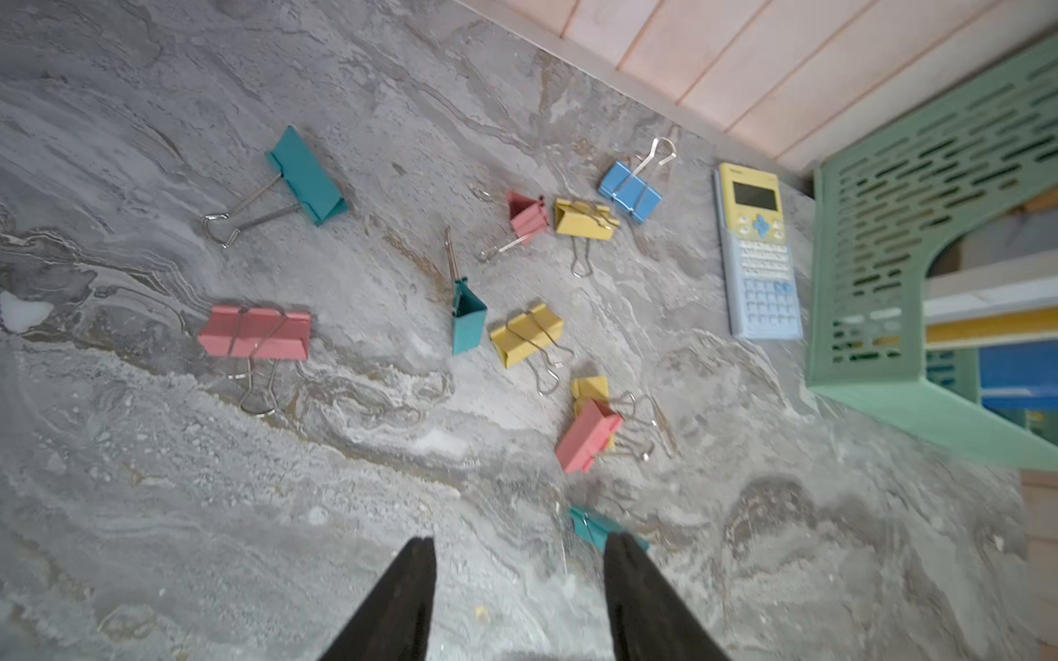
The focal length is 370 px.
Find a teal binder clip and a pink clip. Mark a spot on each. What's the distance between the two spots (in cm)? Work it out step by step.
Teal binder clip: at (292, 159), depth ≈ 23.4 cm
Pink clip: at (597, 423), depth ≈ 24.9 cm
Difference in the image plane ≈ 25.3 cm
Depth difference = 24.9 - 23.4 = 1.5 cm
Straight-line distance = sqrt(difference in the image plane^2 + depth difference^2) = sqrt(25.3^2 + 1.5^2) = 25.3 cm
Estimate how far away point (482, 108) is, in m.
0.297
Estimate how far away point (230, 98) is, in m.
0.238
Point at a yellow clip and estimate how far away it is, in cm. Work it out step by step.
Pixel: (530, 331)
Opposite edges: (497, 351), (557, 316)
Size in the image = sqrt((557 - 497)^2 + (351 - 316)^2) = 69 px
Physical size ≈ 5.1 cm
Distance from the camera = focal length * physical size / size in the image = 370 * 5.1 / 69 = 27.3 cm
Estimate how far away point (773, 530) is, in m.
0.335
